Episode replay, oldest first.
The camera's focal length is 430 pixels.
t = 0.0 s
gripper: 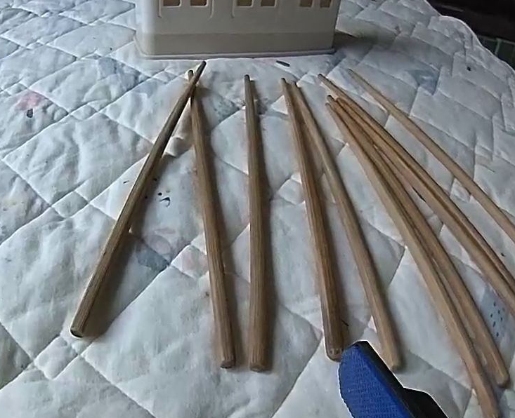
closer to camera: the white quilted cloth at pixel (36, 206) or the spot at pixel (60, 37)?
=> The white quilted cloth at pixel (36, 206)
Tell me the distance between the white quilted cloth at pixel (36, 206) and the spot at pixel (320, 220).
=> 6.0 inches
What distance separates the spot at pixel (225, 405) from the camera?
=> 6.0 inches
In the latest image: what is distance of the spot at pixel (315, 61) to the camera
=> 15.2 inches
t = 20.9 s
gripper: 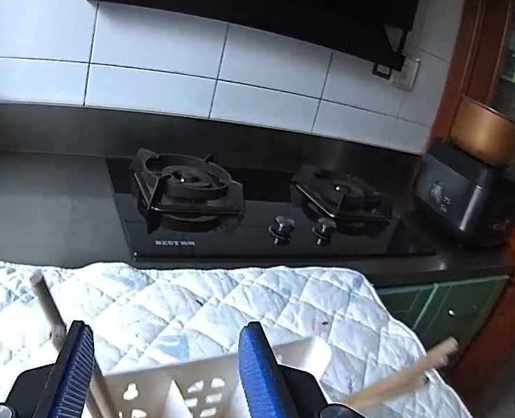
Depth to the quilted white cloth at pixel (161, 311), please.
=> 20.6 inches
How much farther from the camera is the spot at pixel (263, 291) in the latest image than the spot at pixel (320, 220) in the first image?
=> 15.7 inches
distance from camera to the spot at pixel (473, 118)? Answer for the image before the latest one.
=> 14.2 inches
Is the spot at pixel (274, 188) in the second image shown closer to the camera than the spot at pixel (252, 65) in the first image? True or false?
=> False
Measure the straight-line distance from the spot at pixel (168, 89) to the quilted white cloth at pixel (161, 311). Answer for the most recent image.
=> 26.6 inches
